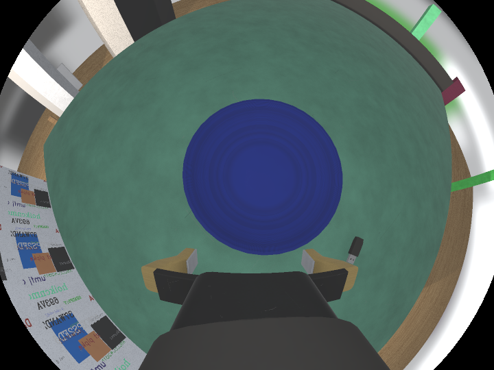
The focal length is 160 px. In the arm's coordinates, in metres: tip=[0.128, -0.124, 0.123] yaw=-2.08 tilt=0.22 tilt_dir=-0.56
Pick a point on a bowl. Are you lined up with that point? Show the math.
Bowl: pixel (262, 177)
Going straight down, the gripper lands at: (248, 252)
Gap right in the image ~ 0.016 m
Gap up in the image ~ 0.082 m
Image right, in the arm's axes = (cos(yaw), sin(yaw)) = (cos(-2.08), sin(-2.08)) = (-0.487, -0.873)
Image up, in the arm's axes = (-sin(yaw), cos(yaw)) = (0.873, -0.487)
Move = gap right * image right + gap up * image up = 0.016 * (-0.487, -0.873) + 0.082 * (0.873, -0.487) = (0.064, -0.054) m
Goal = tip + move = (0.128, -0.124) + (0.064, -0.054) = (0.192, -0.178) m
Distance to move = sqrt(0.064**2 + (-0.054)**2) = 0.084 m
Lined up (within 0.02 m)? 0.084 >= 0.02, so no
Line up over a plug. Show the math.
Plug: pixel (355, 249)
Going straight down, the gripper lands at: (248, 252)
Gap right in the image ~ 0.146 m
Gap up in the image ~ -0.015 m
Image right, in the arm's axes = (cos(yaw), sin(yaw)) = (cos(-2.08), sin(-2.08)) = (-0.487, -0.873)
Image up, in the arm's axes = (-sin(yaw), cos(yaw)) = (0.873, -0.487)
Move = gap right * image right + gap up * image up = 0.146 * (-0.487, -0.873) + (-0.015) * (0.873, -0.487) = (-0.084, -0.120) m
Goal = tip + move = (0.128, -0.124) + (-0.084, -0.120) = (0.044, -0.244) m
Distance to move = sqrt((-0.084)**2 + (-0.120)**2) = 0.146 m
Lined up before the move (within 0.02 m)? 0.146 >= 0.02, so no
